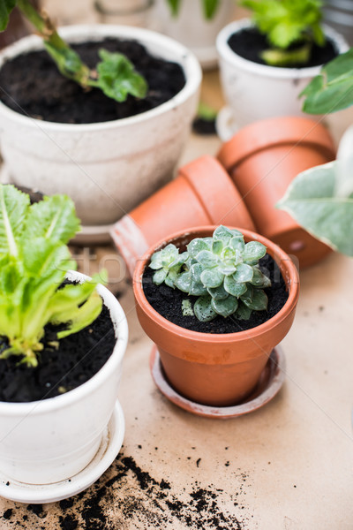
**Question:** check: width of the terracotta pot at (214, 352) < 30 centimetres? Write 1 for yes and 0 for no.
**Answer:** 1

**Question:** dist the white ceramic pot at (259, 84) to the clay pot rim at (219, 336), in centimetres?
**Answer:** 31.6 centimetres

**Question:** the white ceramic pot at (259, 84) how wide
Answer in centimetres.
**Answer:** 12.2 centimetres

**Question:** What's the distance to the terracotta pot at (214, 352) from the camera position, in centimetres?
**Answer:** 50.8 centimetres

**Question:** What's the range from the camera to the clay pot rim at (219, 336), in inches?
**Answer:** 19.8 inches

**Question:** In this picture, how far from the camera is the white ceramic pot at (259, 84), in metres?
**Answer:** 0.734 metres

